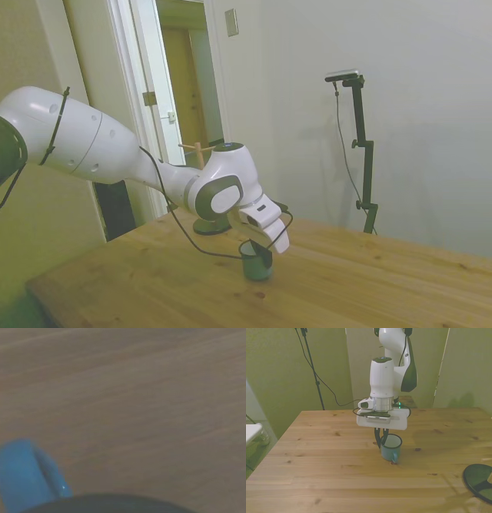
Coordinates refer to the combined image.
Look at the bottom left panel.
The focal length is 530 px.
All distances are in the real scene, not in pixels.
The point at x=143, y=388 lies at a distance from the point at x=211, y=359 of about 29 millimeters.
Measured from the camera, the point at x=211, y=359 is 204 millimeters away.
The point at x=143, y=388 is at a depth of 204 millimeters.
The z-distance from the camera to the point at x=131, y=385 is 204 millimeters.
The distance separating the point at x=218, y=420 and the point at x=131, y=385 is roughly 36 millimeters.
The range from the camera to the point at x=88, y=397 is 205 millimeters.
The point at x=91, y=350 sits 210 millimeters from the camera.
